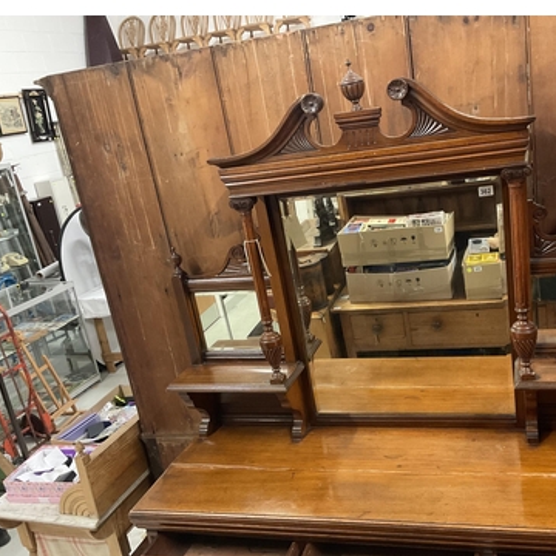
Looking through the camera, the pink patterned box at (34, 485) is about 2.93 metres away.
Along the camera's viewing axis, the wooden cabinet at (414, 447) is 2.46 metres out.
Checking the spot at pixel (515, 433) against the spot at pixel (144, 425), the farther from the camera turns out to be the spot at pixel (144, 425).
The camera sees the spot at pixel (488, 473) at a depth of 2.32 metres.
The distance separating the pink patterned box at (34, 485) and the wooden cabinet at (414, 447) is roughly 1.24 metres.
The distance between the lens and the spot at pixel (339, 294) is 2.57 metres.
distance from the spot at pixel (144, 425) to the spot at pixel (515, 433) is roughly 1.20 metres
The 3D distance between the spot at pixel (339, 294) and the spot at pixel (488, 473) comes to 0.63 metres.
